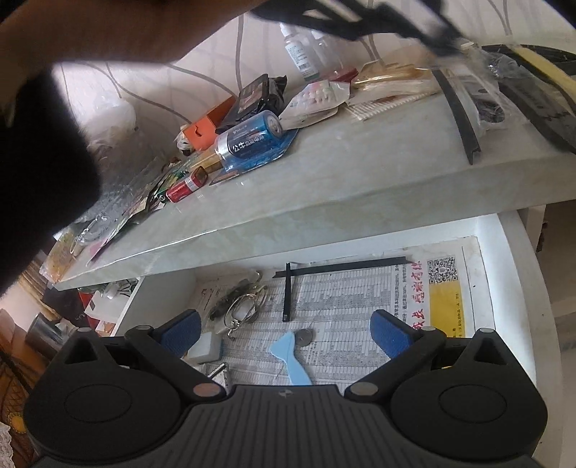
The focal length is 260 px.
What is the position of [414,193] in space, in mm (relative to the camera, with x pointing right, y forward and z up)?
(66, 126, 28)

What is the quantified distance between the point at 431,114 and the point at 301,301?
22.9 centimetres

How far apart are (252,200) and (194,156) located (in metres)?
0.233

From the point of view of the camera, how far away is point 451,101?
0.429ft

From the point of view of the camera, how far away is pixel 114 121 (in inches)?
18.18

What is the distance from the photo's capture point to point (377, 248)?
283 mm

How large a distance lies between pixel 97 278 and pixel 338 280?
38.6cm

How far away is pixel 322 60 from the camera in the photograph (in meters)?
0.359

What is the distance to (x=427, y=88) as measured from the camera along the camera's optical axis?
165 mm

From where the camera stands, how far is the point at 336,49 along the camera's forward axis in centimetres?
35.6

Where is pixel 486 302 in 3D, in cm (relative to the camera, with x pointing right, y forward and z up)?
(17.2, 18.1, -4.7)

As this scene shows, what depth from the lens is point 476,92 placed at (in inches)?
4.65

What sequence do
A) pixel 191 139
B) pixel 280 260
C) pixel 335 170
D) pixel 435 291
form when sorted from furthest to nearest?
pixel 191 139 > pixel 280 260 > pixel 435 291 > pixel 335 170

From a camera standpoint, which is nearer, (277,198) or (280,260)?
(277,198)

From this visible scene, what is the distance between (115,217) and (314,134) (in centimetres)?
46.6

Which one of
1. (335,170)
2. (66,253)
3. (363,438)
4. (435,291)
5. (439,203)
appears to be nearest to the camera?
(363,438)

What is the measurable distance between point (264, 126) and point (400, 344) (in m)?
0.204

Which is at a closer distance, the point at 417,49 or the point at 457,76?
the point at 457,76

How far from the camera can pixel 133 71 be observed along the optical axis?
1.506 feet

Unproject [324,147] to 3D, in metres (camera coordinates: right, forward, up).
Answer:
(0.030, 0.202, 0.080)

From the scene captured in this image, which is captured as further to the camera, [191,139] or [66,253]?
[66,253]

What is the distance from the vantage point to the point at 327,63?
364 millimetres

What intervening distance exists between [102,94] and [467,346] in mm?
838
